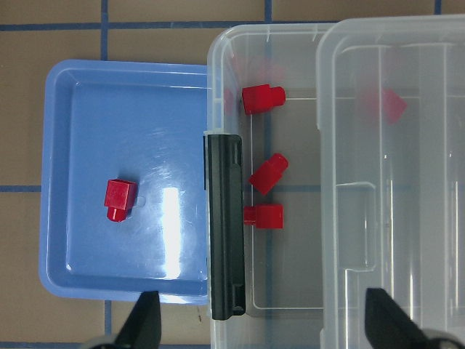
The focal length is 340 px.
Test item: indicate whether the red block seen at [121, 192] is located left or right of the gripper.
Left.
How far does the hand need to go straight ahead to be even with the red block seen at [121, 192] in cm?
30 cm.
